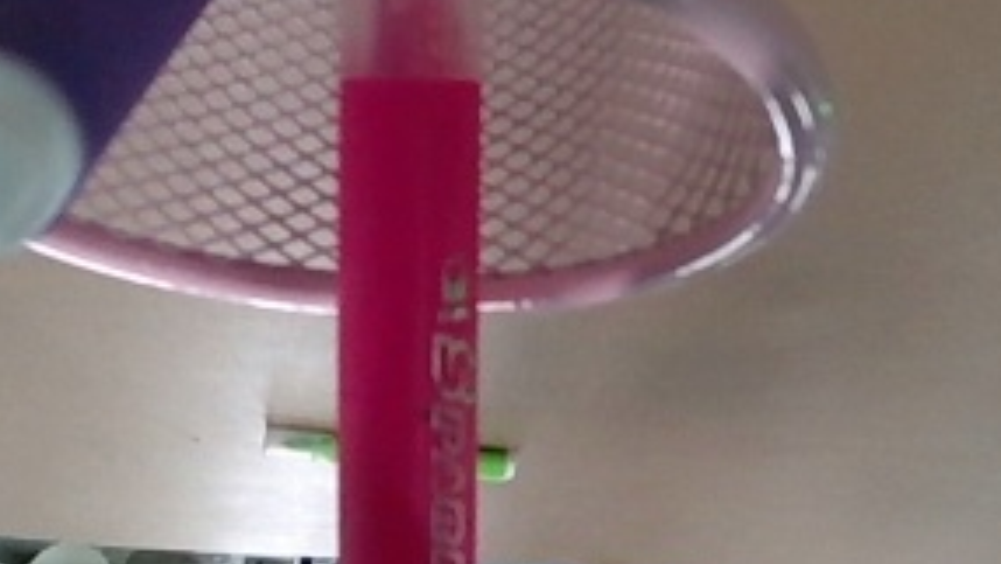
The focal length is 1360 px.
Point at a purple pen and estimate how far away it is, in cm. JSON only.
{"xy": [71, 19], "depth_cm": 8.8}
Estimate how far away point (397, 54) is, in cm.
12.3
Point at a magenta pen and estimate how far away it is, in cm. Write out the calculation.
Position in the image: (407, 474)
Opposite edges: (339, 437), (476, 438)
Span in pixels = √((476 - 339)² + (438 - 437)²) = 137 px
True span ≈ 1.4 cm
Distance = focal length · true span / span in pixels = 1360 · 1.4 / 137 = 13.9 cm
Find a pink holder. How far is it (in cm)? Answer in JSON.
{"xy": [726, 19], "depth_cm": 10.0}
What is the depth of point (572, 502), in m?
0.872
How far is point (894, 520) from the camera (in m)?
0.884
